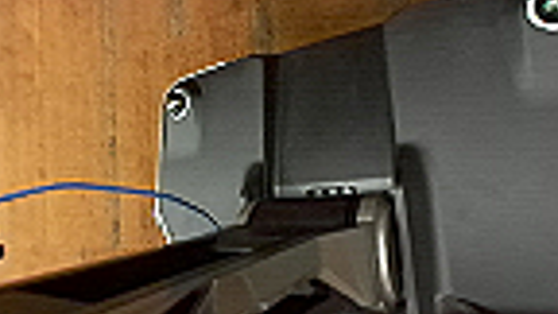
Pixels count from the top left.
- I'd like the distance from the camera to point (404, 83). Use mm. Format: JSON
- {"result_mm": 422}
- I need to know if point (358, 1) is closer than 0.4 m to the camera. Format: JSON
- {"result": false}
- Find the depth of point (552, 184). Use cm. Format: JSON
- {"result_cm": 34.9}
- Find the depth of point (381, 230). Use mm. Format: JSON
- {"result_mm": 330}
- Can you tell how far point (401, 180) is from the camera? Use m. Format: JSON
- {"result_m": 0.391}
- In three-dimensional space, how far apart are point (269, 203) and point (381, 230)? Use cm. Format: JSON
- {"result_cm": 13.2}
